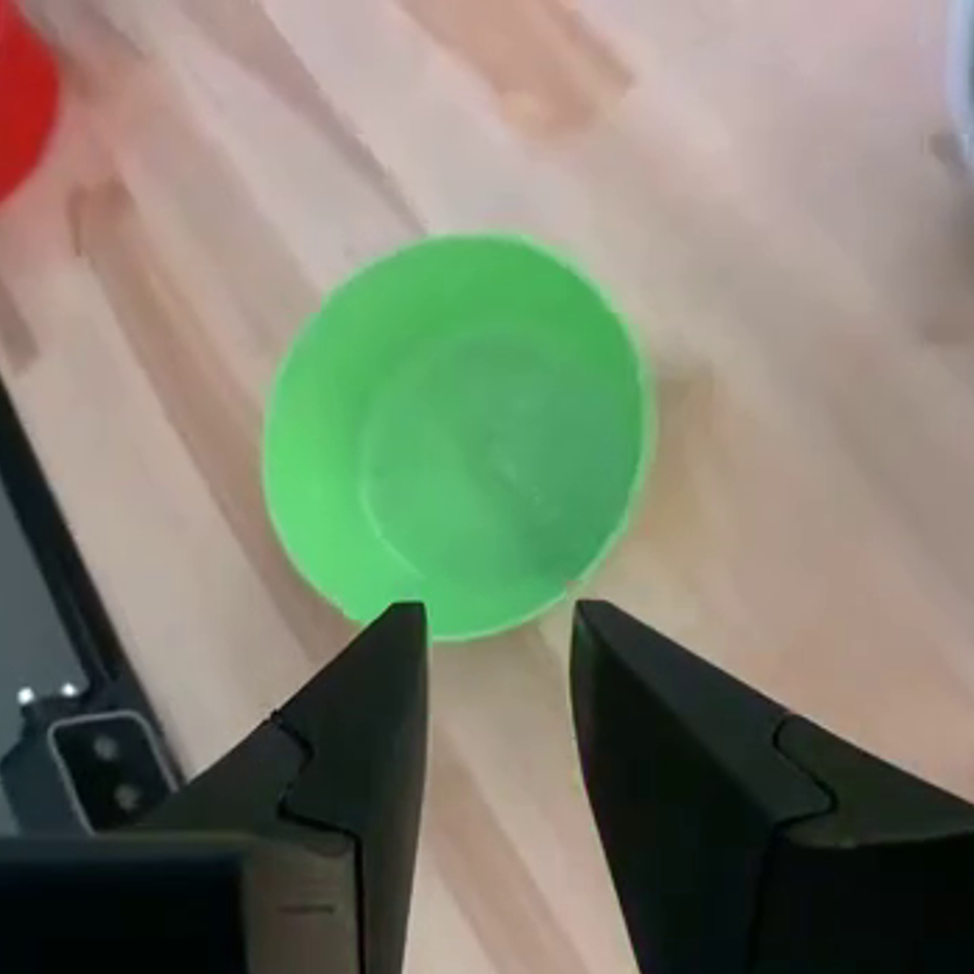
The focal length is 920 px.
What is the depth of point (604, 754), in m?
0.092
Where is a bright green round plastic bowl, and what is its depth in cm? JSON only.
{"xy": [461, 417], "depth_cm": 30.7}
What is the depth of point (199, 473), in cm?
34.9
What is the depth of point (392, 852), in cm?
7.2
